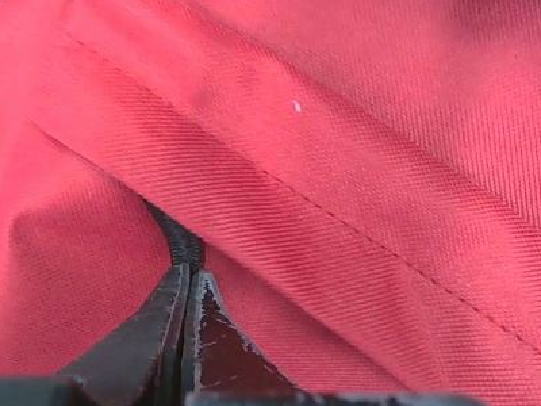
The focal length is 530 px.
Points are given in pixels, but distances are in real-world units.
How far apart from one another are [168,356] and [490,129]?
10.7 centimetres

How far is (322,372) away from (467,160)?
0.071m

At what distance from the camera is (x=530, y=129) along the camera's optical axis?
0.146m

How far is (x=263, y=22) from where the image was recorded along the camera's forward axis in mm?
146

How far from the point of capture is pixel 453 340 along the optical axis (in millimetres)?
142

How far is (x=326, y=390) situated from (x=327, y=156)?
2.58 inches

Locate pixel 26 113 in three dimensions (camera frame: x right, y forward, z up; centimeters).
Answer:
(-7.1, 14.6, 2.6)

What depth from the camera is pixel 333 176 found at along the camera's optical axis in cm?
14.0

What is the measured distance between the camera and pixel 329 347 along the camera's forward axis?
0.152 metres

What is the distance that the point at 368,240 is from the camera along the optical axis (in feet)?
0.464

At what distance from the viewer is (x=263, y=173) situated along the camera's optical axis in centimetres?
13.9

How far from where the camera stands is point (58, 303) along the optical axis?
14.7 cm

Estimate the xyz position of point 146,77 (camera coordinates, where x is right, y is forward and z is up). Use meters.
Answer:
(-0.033, 0.137, 0.033)

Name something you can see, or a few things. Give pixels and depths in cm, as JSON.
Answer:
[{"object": "black zipper", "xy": [172, 233], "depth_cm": 14.7}]
